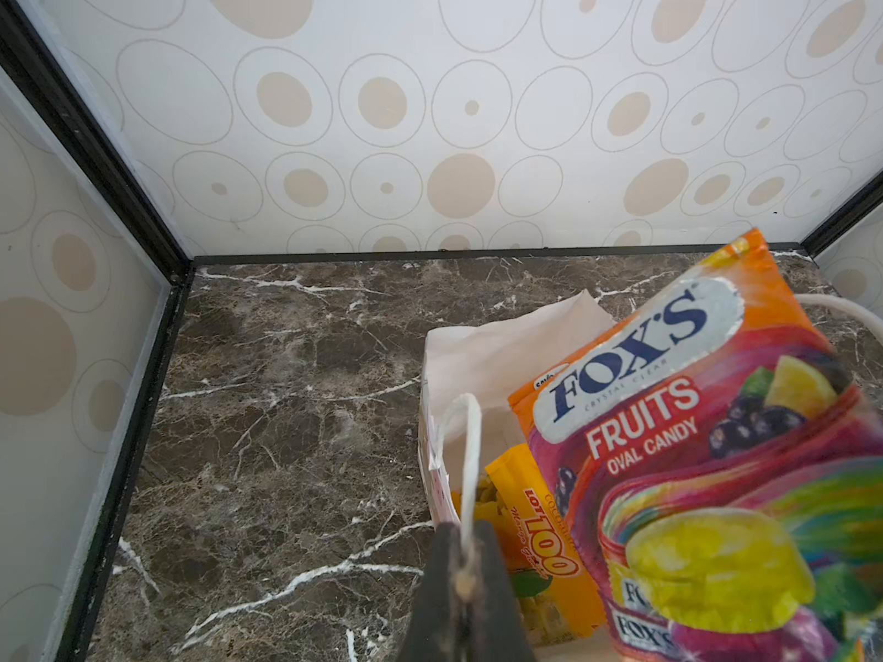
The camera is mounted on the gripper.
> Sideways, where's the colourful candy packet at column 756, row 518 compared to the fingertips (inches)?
Estimate: 3.2 in to the right.
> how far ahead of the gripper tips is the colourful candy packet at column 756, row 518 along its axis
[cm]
Roughly 0.8 cm ahead of the tips.
